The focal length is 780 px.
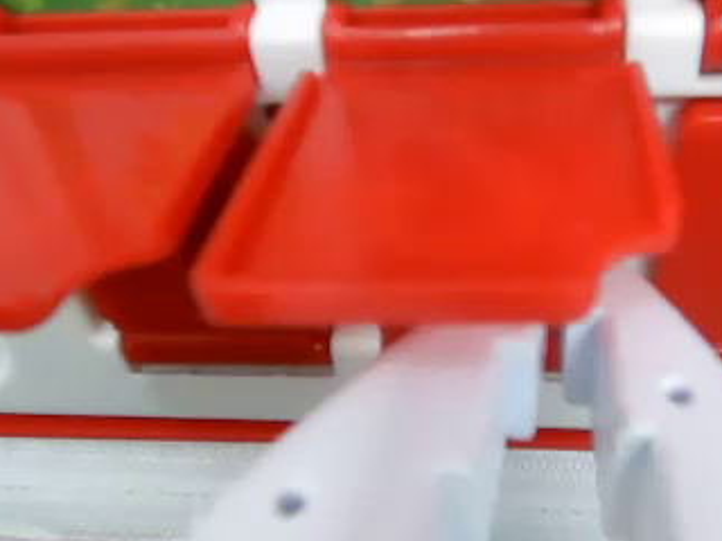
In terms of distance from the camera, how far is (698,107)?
0.065 meters

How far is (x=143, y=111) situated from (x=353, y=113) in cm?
1.7

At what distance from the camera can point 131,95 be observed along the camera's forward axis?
6.8 cm

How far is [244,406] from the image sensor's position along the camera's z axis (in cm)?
10.5

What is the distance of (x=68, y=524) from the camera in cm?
12.5

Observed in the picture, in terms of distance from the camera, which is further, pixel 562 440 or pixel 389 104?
pixel 562 440

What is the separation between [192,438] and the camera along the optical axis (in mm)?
113

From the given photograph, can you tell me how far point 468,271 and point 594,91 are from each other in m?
0.024

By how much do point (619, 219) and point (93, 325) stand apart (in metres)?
0.072

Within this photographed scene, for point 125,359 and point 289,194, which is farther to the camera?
point 125,359

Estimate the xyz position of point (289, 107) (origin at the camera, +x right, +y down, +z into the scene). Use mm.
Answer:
(-6, -13, 63)

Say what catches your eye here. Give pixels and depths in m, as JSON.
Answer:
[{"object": "game board", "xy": [673, 32], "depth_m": 0.060}]

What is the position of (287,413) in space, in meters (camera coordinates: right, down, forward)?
(-0.009, 0.018, 0.105)

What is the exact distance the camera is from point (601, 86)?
59 millimetres

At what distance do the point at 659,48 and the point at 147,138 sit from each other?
42 millimetres

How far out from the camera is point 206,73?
0.069 meters

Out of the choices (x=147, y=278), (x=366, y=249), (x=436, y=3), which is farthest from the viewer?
(x=147, y=278)

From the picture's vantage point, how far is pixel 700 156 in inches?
2.65
